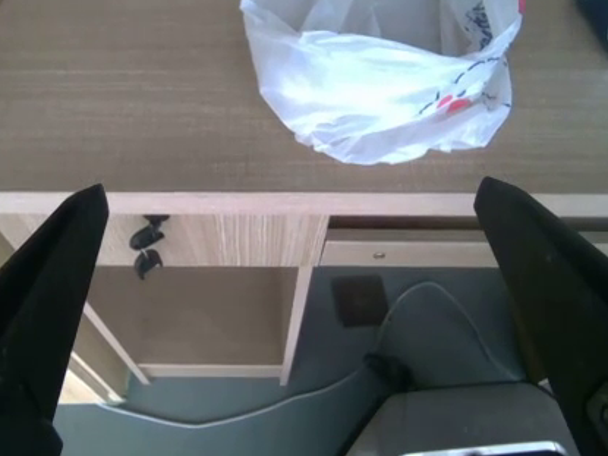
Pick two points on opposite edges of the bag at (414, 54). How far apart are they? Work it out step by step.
Real size ≈ 17.4 cm
Opposite edges: (252, 54), (503, 54)
Size in the image = 503 − 252 = 251 px
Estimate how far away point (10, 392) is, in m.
0.08
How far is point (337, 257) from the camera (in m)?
0.47
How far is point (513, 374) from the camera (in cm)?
95.4
